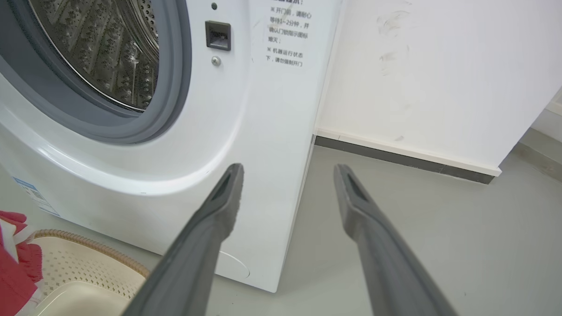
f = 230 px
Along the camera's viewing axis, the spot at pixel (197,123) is 26.7 centimeters out.
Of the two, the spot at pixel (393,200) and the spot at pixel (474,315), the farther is the spot at pixel (393,200).
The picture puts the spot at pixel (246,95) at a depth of 20.9 centimeters.
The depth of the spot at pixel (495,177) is 81.8 centimeters.
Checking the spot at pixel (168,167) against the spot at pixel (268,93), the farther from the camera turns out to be the spot at pixel (168,167).
